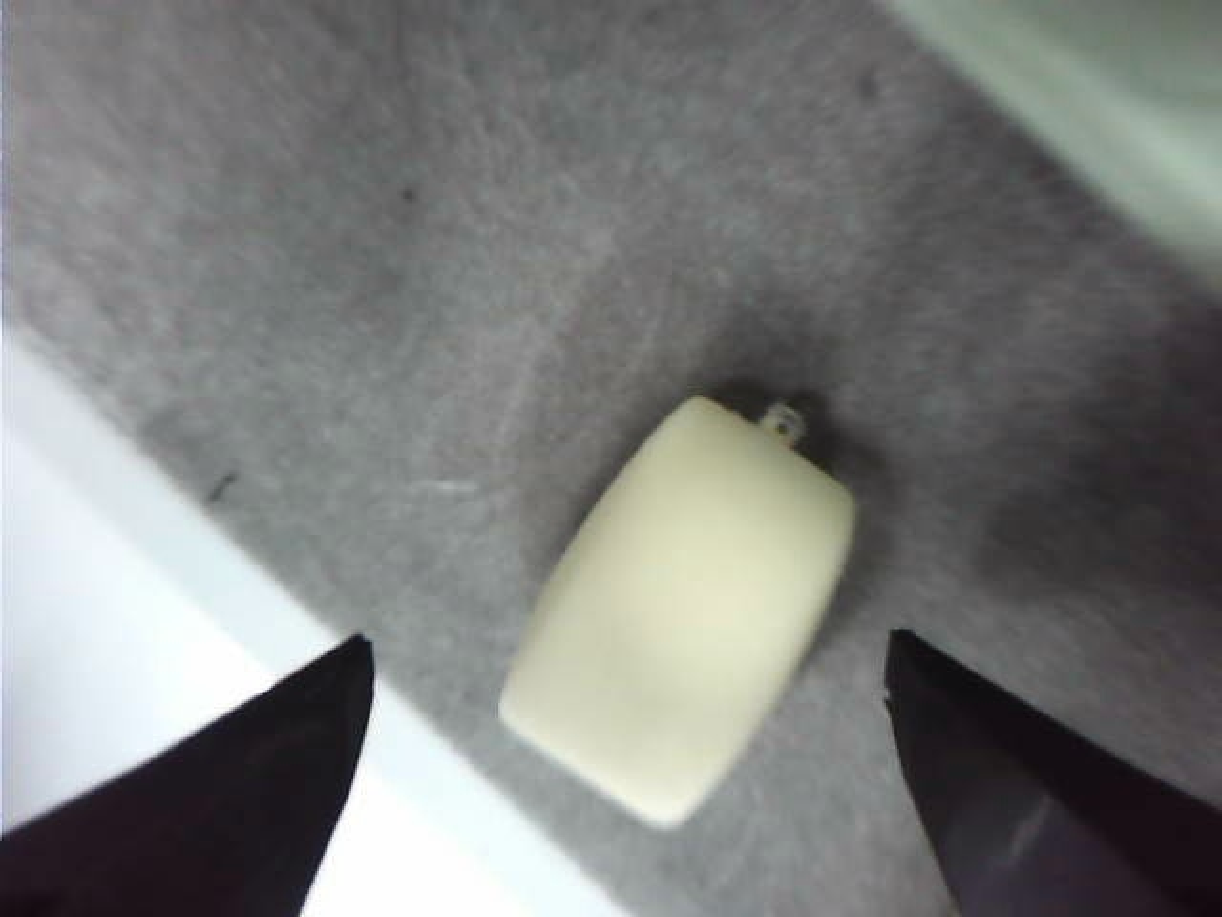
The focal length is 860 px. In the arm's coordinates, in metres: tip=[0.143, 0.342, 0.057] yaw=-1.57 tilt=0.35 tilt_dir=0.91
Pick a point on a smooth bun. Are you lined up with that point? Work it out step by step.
Smooth bun: at (678, 608)
Where the gripper would land: (633, 662)
Error right in the image ≈ 0.007 m
Error up in the image ≈ 0.010 m
Image right, in the arm's axes = (cos(yaw), sin(yaw)) = (cos(-1.57), sin(-1.57)) = (0.001, -1.000)
Image up, in the arm's axes = (-sin(yaw), cos(yaw)) = (1.000, 0.001)
Move = error right × image right + error up × image up = 0.007 × (0.001, -1.000) + 0.010 × (1.000, 0.001) = (0.010, -0.007) m
Goal = tip + move = (0.143, 0.342) + (0.010, -0.007) = (0.153, 0.335) m
Length of the move = √(0.010² + (-0.007)²) = 0.012 m
Lined up (within 0.02 m)? 0.012 < 0.02, so yes
